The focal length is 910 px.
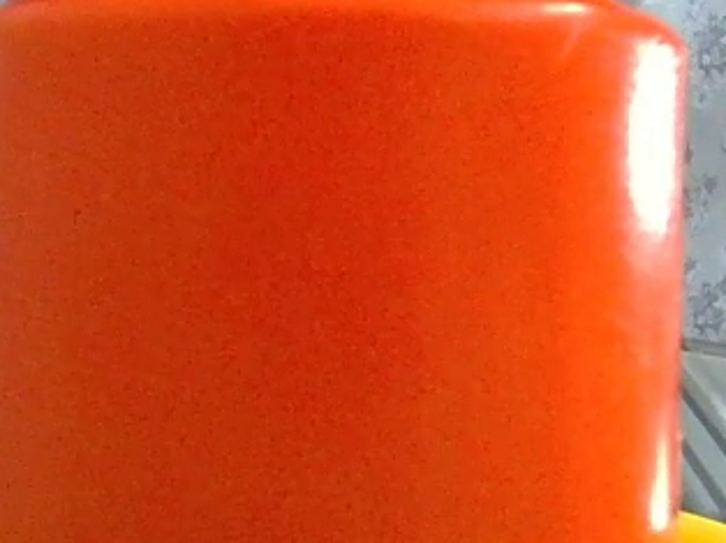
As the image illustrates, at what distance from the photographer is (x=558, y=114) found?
5.2 cm

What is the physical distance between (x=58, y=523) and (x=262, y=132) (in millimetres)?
26

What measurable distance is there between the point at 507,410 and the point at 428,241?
0.036 feet

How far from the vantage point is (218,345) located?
0.164ft

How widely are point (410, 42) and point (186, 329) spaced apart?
0.020 metres

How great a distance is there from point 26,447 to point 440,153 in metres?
0.030

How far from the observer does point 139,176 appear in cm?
4.9

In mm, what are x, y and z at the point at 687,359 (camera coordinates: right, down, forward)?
(238, 64, 693)

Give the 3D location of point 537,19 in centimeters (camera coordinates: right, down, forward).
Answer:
(1.0, -1.4, 5.1)

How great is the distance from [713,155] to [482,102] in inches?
26.57

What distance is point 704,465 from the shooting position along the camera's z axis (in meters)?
0.564

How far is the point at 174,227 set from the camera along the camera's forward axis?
0.161 ft

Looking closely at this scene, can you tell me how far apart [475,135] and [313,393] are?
0.017 m

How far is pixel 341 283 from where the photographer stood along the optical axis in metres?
0.050

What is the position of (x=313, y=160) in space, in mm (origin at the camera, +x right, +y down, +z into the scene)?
(-3, -6, 48)

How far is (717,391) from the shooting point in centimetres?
65.2

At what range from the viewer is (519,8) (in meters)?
0.051

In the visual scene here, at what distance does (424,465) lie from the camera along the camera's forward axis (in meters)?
0.052
